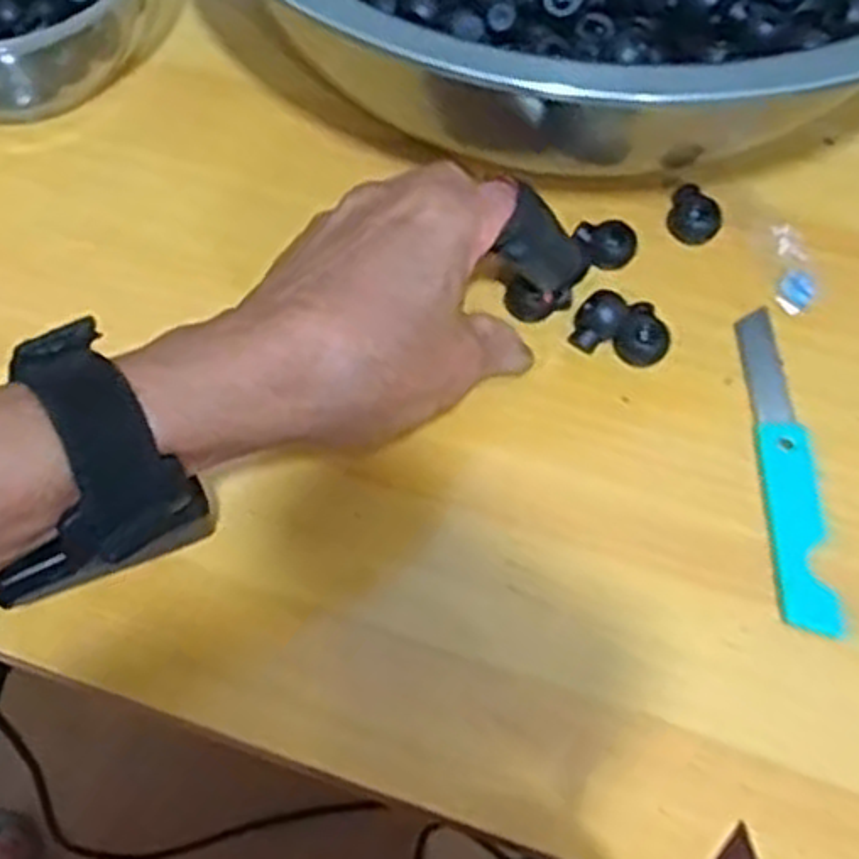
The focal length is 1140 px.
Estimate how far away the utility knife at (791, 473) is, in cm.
37.5
